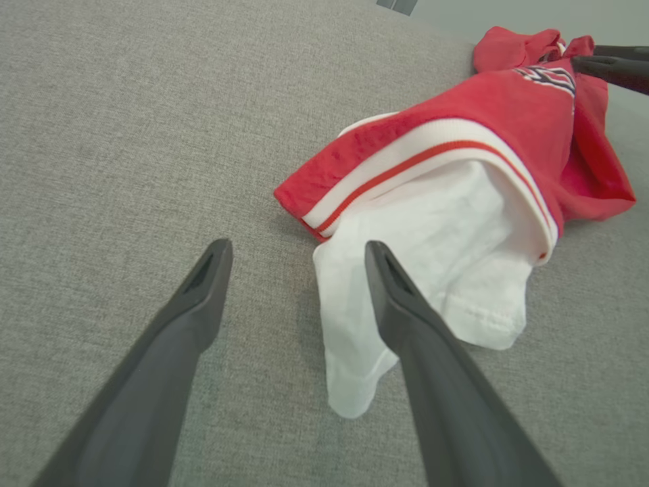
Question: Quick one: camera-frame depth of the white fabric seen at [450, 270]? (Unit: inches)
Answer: Roughly 5.1in

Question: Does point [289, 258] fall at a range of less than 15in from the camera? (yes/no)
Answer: Yes

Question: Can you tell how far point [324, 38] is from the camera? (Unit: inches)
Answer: Roughly 10.4in

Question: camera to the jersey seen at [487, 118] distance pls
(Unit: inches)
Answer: Roughly 5.2in

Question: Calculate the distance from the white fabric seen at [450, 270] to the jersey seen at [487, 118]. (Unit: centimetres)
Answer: Roughly 6.1cm

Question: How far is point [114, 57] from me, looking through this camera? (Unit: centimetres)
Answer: Roughly 18.5cm

